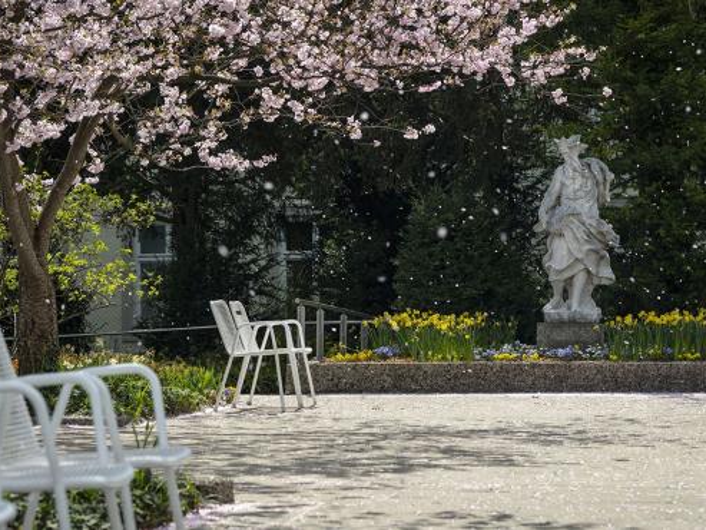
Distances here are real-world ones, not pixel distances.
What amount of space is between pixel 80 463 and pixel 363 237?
2097cm

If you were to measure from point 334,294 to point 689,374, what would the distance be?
28.6 ft

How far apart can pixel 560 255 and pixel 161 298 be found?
7.23 metres

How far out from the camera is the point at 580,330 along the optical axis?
20.2 meters

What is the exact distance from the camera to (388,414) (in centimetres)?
1520

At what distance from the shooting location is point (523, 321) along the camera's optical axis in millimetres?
24683

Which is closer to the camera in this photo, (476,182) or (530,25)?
(530,25)

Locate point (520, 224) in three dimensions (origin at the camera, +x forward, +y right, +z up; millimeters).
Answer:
(26574, 2508, 611)

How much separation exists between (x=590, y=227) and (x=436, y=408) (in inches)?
187

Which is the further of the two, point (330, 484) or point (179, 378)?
point (179, 378)

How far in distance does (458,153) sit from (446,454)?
15.1 m

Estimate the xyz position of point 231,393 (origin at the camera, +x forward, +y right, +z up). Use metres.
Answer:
(18.17, -1.25, -1.31)

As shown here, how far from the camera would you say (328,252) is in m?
27.7

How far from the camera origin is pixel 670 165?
23.7 metres

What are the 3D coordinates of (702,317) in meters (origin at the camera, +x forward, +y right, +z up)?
(19.61, 3.86, -0.58)

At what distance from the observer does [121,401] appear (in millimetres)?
14492

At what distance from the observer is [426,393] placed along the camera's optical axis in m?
18.9

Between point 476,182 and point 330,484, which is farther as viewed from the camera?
point 476,182

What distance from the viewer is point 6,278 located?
19.1 m

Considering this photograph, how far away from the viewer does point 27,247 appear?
15.1 m

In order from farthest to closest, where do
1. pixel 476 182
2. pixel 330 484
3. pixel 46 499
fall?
pixel 476 182 > pixel 330 484 > pixel 46 499

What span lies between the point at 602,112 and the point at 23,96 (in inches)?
548

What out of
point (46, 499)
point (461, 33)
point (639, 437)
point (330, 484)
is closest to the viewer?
point (46, 499)
